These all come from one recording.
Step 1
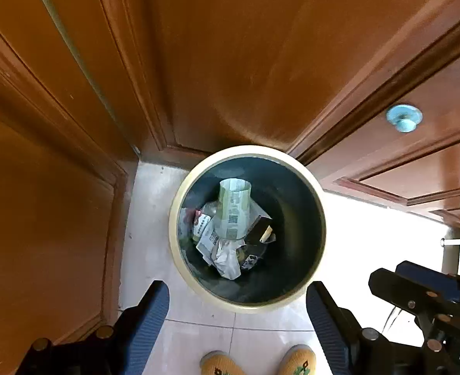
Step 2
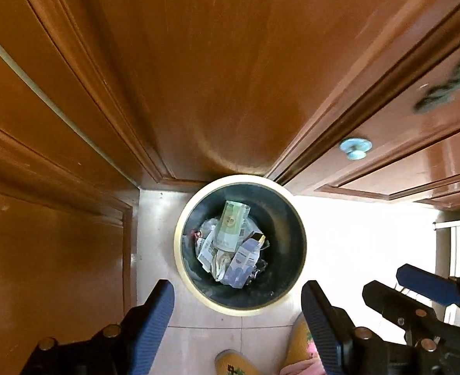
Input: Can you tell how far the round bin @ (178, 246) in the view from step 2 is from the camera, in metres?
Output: 0.376 metres
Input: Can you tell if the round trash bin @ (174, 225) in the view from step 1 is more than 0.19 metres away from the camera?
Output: Yes
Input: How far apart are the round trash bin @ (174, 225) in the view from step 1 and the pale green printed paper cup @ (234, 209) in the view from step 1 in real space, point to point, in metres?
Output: 0.146 metres
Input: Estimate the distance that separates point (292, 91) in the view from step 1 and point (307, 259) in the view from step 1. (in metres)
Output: 0.270 metres
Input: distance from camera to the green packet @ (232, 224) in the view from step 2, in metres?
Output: 0.502 metres
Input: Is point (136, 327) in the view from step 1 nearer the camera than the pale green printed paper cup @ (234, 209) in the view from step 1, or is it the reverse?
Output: Point (136, 327) in the view from step 1
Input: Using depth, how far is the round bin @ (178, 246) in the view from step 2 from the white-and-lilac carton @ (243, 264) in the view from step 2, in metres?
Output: 0.176 metres
